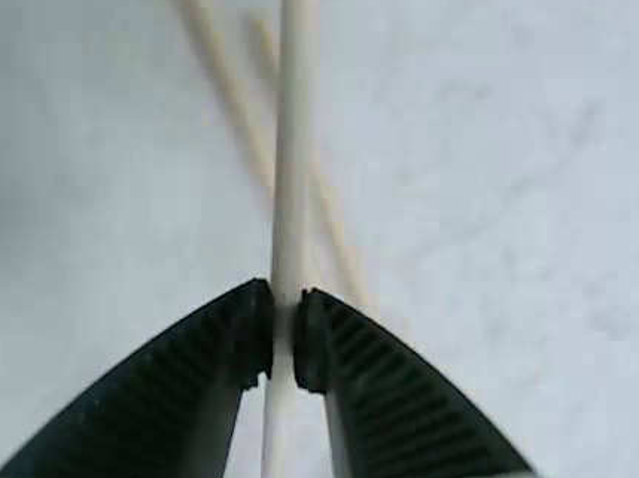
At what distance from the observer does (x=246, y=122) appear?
0.189 m

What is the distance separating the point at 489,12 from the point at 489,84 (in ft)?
0.070

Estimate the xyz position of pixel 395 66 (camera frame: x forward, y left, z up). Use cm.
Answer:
(19.6, -2.2, 5.1)

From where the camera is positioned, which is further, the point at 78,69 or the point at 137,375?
the point at 78,69

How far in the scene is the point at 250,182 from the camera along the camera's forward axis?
0.191 metres

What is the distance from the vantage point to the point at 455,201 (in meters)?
0.205

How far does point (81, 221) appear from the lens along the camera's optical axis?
183 mm

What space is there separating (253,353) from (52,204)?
0.285 feet

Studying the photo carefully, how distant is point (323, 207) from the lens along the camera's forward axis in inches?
7.73

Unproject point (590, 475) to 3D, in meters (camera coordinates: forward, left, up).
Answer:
(0.226, -0.088, -0.077)

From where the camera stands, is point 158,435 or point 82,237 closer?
point 158,435

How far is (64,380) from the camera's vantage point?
18.7 centimetres

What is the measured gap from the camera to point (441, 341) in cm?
20.9

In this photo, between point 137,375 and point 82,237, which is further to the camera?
point 82,237

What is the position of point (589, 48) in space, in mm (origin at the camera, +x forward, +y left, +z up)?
(208, -84, 59)

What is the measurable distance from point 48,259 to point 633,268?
0.179 m

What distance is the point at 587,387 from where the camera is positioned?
0.222 m

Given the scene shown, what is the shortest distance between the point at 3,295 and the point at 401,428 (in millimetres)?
129

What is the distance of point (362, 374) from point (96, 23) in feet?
0.405

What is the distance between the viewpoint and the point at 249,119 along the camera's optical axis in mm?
189
